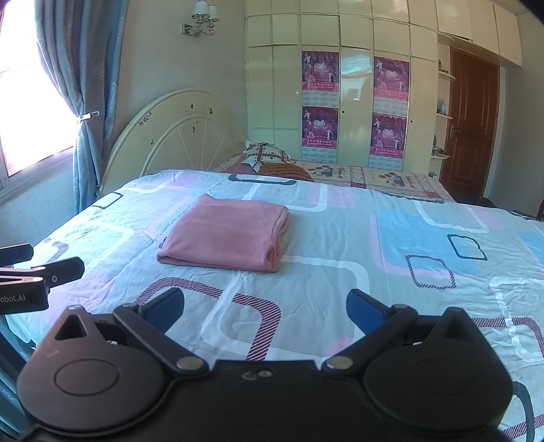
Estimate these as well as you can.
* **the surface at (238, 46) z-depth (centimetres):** 211.5
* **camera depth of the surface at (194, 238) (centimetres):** 52.8
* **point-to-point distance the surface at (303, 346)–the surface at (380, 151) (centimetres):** 269.2
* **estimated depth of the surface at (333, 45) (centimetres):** 203.9
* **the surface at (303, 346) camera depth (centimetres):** 33.5
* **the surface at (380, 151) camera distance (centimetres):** 250.1
